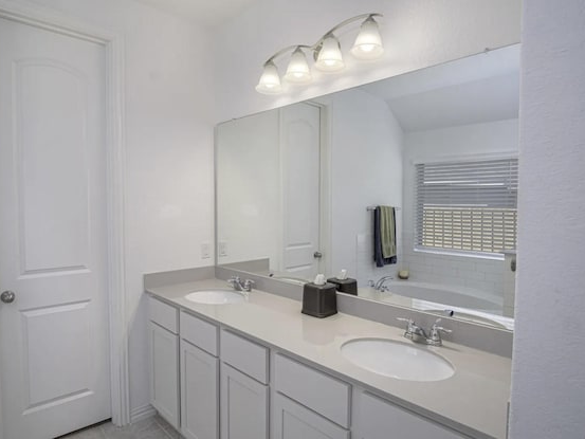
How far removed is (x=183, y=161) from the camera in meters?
2.45

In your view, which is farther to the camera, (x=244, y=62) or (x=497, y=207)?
(x=244, y=62)

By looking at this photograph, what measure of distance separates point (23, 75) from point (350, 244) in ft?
6.45

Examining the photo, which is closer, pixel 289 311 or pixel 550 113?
pixel 550 113

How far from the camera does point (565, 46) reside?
0.64 metres

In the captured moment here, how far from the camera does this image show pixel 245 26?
2333mm

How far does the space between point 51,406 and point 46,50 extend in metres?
2.00

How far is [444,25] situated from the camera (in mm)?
1467

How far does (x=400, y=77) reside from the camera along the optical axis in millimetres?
1642

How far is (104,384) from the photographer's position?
2.19 metres

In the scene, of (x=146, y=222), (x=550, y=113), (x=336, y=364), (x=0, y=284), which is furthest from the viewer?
(x=146, y=222)

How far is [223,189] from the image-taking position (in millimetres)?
2570

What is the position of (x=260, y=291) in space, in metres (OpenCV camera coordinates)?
(-0.20, 0.45, 2.30)

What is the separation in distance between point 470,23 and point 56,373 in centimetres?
265

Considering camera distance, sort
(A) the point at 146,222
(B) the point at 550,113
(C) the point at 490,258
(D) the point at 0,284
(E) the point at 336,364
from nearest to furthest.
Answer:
(B) the point at 550,113 < (E) the point at 336,364 < (C) the point at 490,258 < (D) the point at 0,284 < (A) the point at 146,222

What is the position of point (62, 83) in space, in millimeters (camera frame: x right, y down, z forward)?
(-1312, -779, 2016)

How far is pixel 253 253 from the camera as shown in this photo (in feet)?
7.91

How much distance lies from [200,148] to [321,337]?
1.64 meters

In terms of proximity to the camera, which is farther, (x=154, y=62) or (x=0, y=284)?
(x=154, y=62)

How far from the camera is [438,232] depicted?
1.60m

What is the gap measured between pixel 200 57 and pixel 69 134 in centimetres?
102

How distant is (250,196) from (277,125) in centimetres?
51

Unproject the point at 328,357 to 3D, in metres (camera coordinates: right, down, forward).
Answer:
(0.12, 0.48, 1.28)
